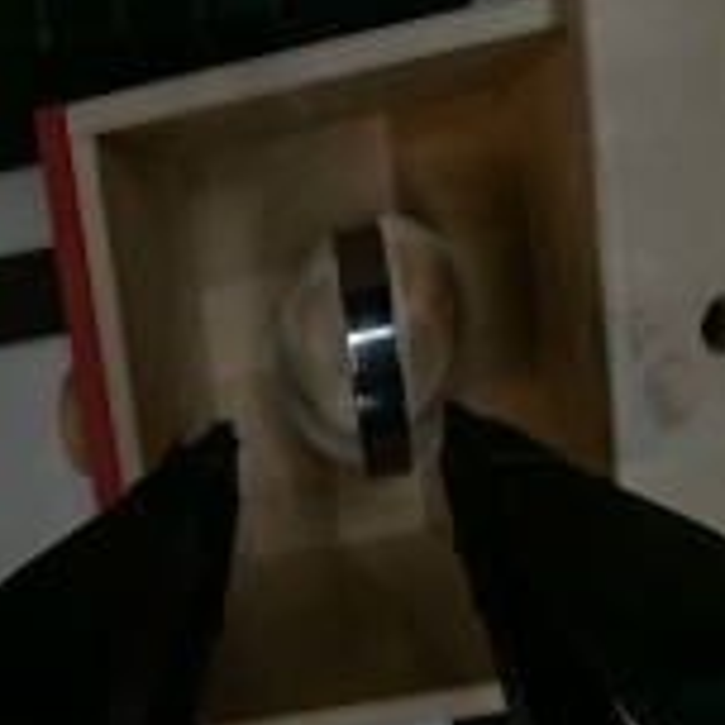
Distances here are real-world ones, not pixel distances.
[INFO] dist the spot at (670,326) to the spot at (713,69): 3.6 cm
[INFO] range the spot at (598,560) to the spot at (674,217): 6.9 cm
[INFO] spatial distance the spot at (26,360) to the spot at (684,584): 21.1 cm
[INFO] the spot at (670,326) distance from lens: 14.3 cm
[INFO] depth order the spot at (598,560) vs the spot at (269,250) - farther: the spot at (269,250)
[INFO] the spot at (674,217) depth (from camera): 14.1 cm
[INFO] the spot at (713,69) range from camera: 14.0 cm
